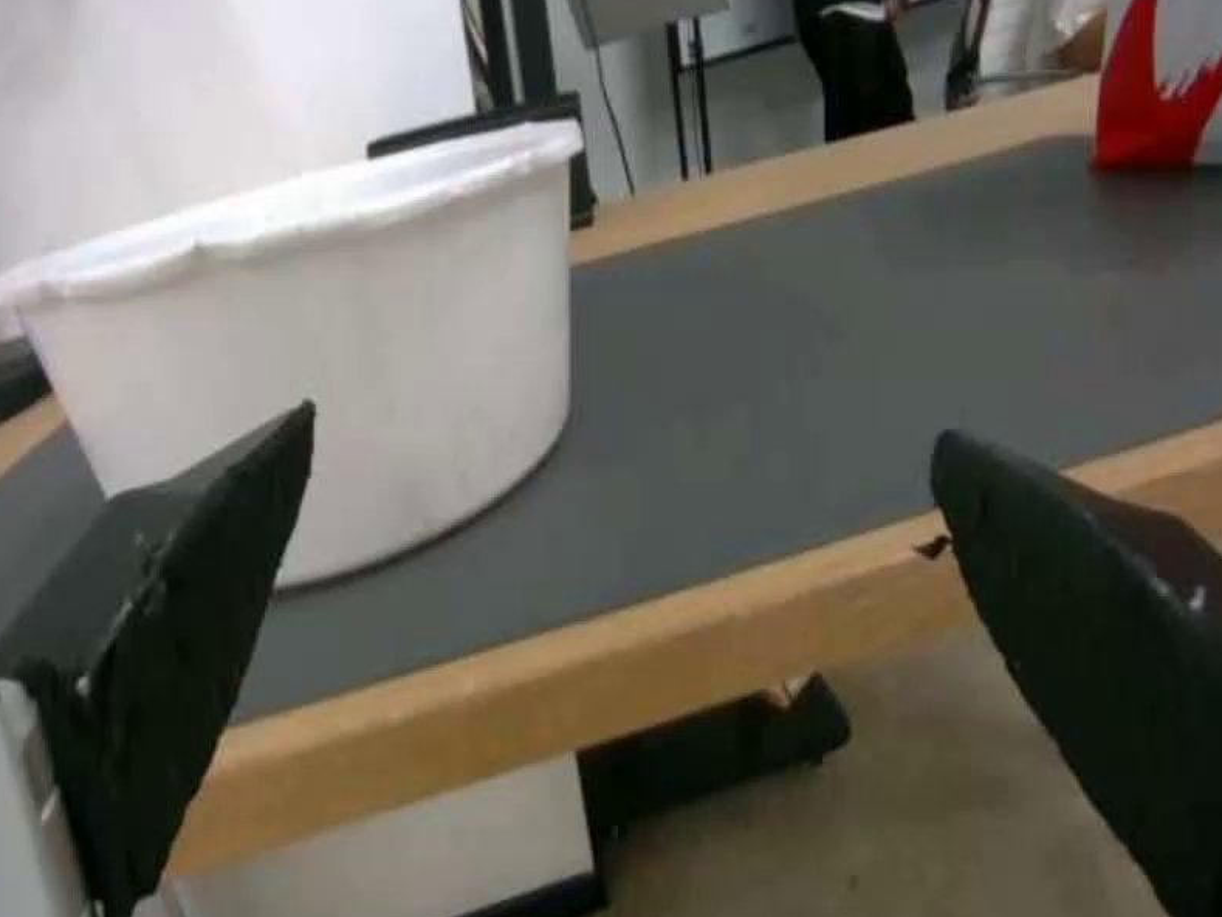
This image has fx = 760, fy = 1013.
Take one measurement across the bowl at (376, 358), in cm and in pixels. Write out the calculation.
Physical size ≈ 17.8 cm
Edge pixels: (81, 444), (569, 303)
Apparent size = sqrt((569 - 81)^2 + (444 - 303)^2) = 508 px
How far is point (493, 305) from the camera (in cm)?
26.1
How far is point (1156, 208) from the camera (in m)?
0.411
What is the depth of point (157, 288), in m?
0.216
